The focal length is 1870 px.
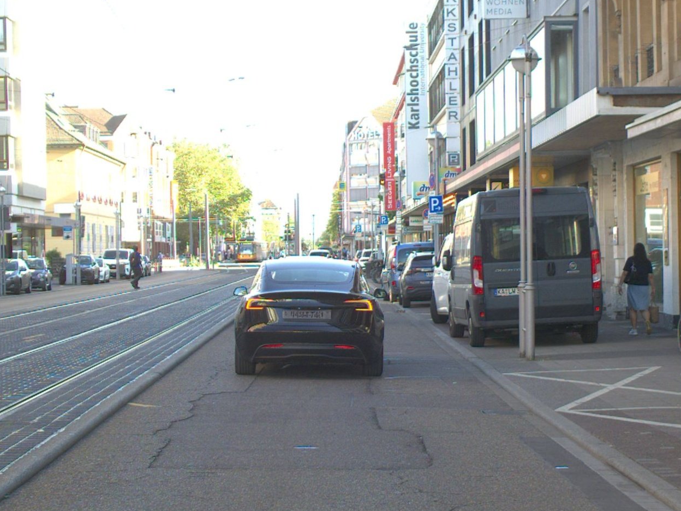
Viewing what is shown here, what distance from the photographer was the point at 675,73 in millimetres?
34807

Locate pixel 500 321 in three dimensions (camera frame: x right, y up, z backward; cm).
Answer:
(246, -102, -2891)

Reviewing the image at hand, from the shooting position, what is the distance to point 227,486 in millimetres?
11993

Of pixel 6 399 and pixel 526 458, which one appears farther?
pixel 6 399

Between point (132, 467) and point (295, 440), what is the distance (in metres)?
2.20

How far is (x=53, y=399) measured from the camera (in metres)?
17.6

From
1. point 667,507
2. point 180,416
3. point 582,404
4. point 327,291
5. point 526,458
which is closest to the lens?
point 667,507

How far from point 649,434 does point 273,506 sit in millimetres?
4948

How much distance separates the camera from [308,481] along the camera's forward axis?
12293 mm

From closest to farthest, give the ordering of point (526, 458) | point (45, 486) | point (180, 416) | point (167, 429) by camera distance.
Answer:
point (45, 486) → point (526, 458) → point (167, 429) → point (180, 416)

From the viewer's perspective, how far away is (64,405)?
55.5ft

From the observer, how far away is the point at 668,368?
22364 millimetres

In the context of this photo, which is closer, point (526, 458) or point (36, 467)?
point (36, 467)

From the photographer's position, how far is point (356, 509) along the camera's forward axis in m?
10.9

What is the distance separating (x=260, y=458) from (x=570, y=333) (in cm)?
1814

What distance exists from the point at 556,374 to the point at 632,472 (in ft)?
31.0

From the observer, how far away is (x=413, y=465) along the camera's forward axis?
521 inches

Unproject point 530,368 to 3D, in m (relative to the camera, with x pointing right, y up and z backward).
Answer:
(2.36, -1.39, -23.23)

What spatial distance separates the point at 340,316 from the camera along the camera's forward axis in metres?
22.1

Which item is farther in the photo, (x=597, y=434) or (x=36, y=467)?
(x=597, y=434)

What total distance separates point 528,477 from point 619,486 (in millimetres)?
718

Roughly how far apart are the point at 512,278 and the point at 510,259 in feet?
0.97

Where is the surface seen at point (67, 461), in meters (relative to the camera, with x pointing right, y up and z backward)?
(-1.92, -1.44, -13.12)
